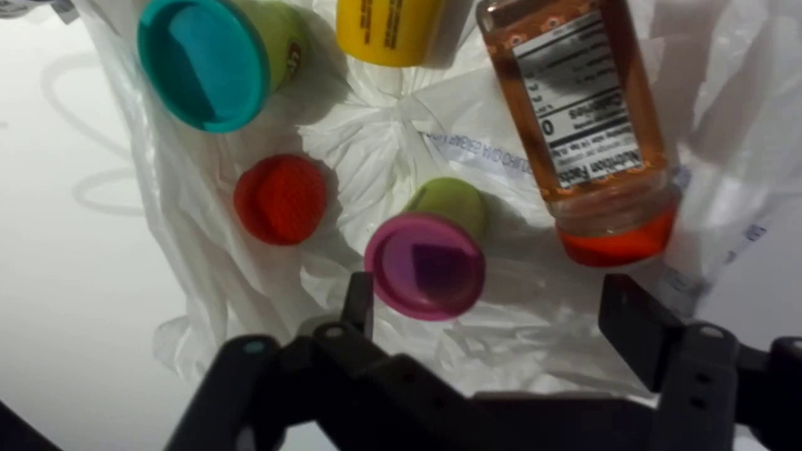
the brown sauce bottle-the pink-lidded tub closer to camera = The brown sauce bottle
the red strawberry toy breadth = 4 cm
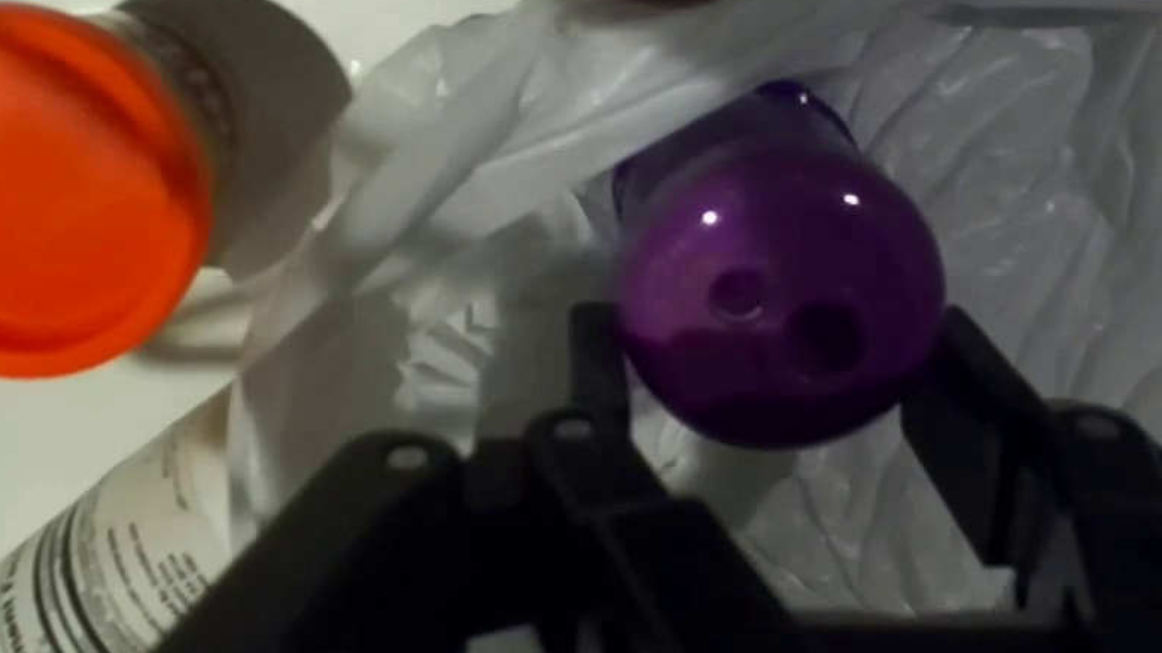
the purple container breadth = 4 cm
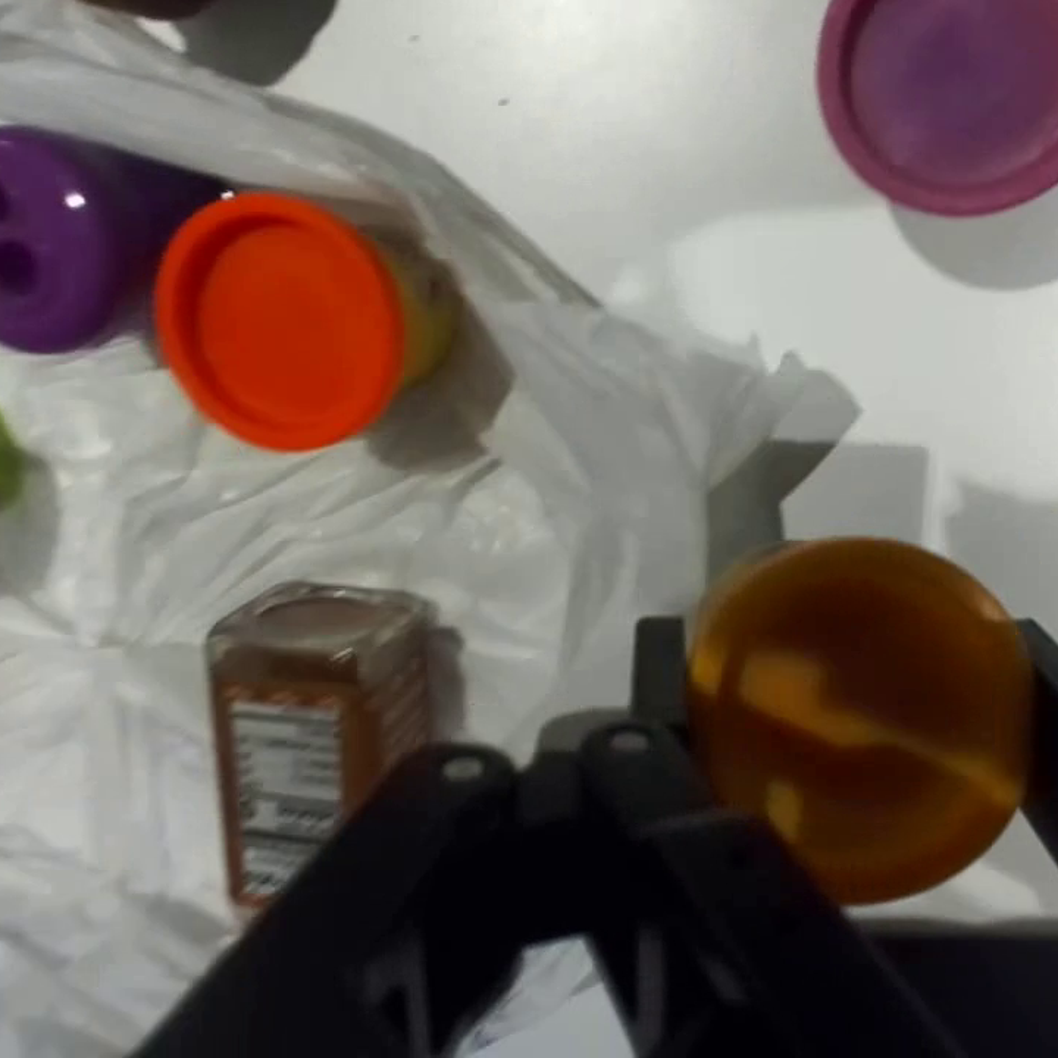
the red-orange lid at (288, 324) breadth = 5 cm
